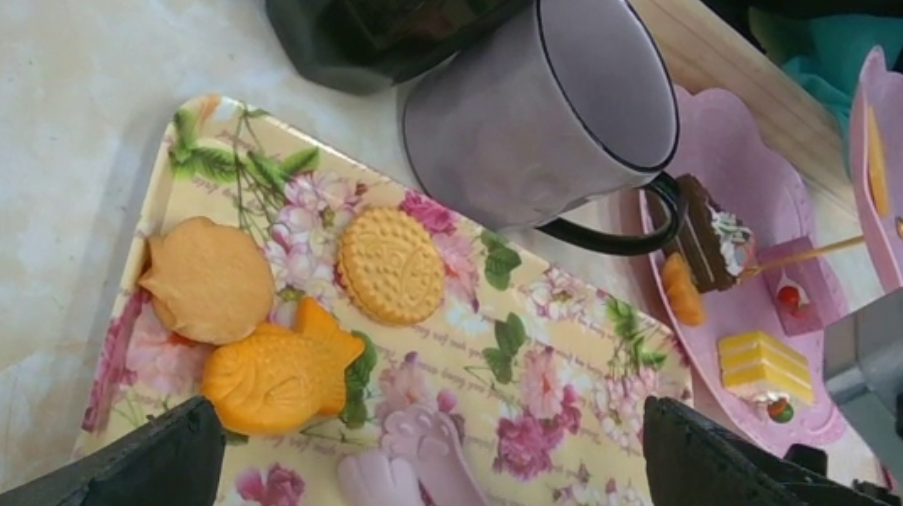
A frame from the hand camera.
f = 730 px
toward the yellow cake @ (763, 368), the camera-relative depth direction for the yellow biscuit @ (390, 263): farther
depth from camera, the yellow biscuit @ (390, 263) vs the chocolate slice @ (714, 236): closer
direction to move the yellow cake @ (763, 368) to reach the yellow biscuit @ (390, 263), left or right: left
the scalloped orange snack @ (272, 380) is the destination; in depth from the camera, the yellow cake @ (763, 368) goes closer
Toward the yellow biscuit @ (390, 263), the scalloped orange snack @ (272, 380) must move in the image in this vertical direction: up.
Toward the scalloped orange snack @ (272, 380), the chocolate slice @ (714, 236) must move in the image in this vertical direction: down.
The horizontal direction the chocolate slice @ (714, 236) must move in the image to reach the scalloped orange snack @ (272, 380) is left.
